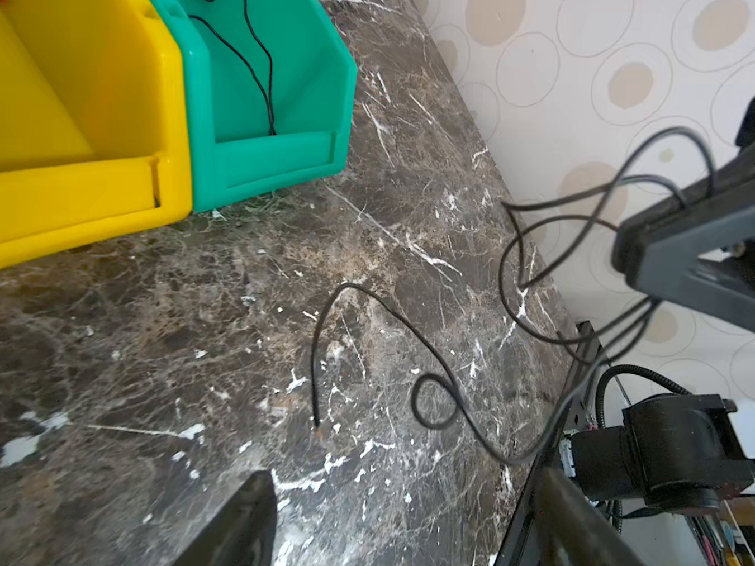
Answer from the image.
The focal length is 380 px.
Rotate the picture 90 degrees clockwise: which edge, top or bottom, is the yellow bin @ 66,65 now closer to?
top

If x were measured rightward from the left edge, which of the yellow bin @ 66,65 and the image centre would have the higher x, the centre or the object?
the centre

